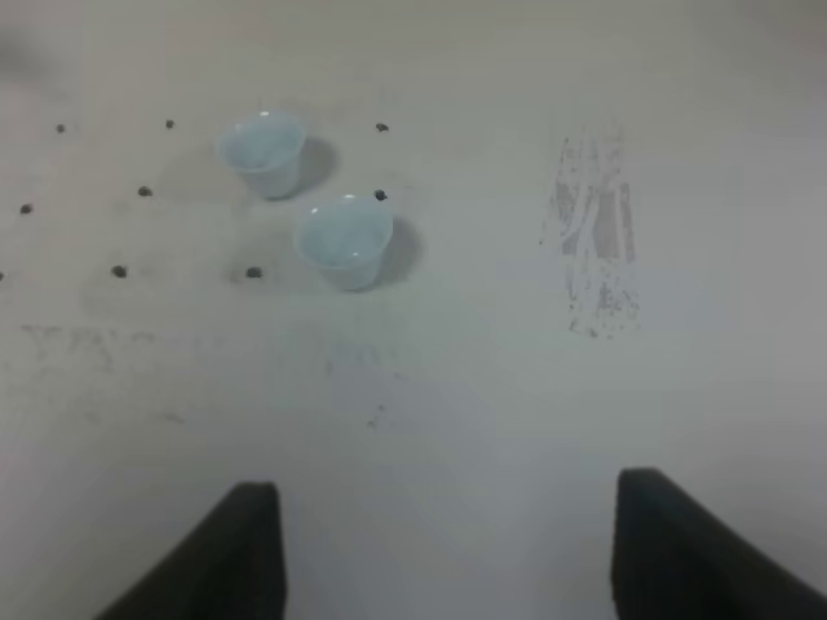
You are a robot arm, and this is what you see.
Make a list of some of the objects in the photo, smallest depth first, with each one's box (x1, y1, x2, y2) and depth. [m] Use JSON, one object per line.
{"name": "small white cup", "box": [293, 195, 393, 291], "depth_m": 0.475}
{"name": "small white cup", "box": [216, 111, 306, 199], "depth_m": 0.524}

